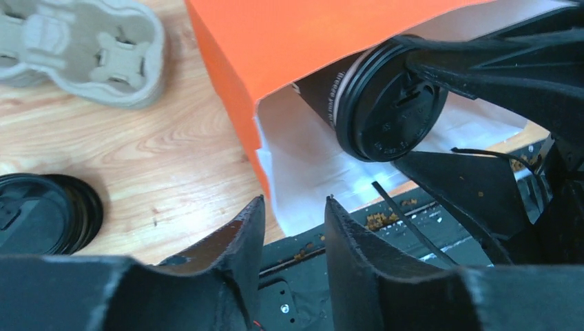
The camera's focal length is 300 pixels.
Comparing point column 89, row 158 and point column 353, row 232, the smaller distance from the camera belongs to point column 353, row 232.
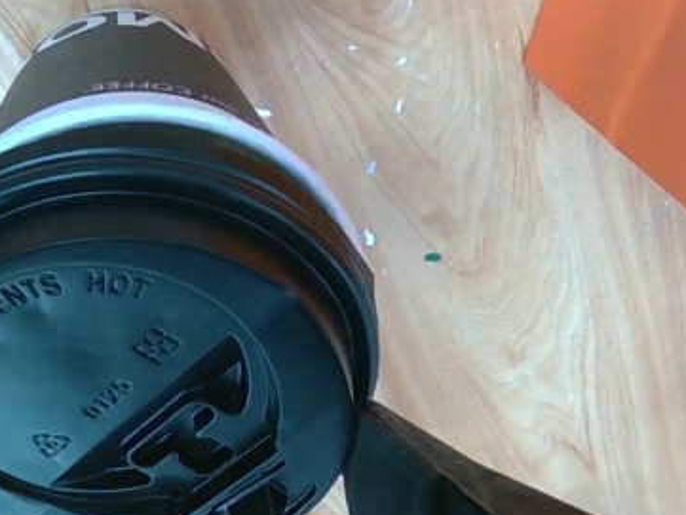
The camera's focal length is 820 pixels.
Comparing point column 529, row 135 and point column 234, row 369, the smaller distance from the camera belongs to point column 234, row 369.
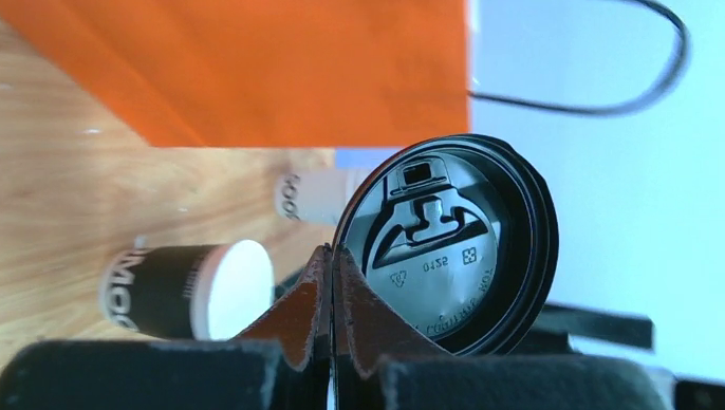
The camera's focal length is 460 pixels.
Comparing point column 226, row 311 and point column 630, row 99, the smaller distance from the camera belongs to point column 226, row 311.
